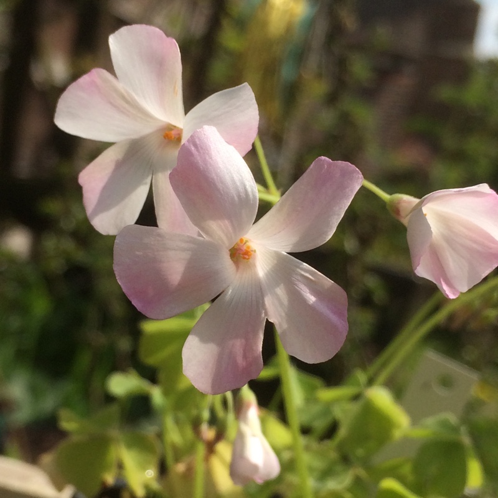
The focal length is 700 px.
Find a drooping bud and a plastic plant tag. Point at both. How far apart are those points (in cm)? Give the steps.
Drooping bud: pixel (251, 445), depth ≈ 9.6 cm
Plastic plant tag: pixel (432, 401), depth ≈ 12.5 cm
Difference in the image plane ≈ 3.2 cm
Depth difference = 12.5 − 9.6 = 2.9 cm
Total distance = √(difference in the image plane² + depth difference²) = √(3.2² + 2.9²) = 4.3 cm
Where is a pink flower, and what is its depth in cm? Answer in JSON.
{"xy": [241, 263], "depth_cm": 8.7}
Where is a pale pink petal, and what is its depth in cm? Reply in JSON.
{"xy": [228, 338], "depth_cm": 8.1}
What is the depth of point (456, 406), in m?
0.12
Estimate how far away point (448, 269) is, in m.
0.08
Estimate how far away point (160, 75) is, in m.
0.09
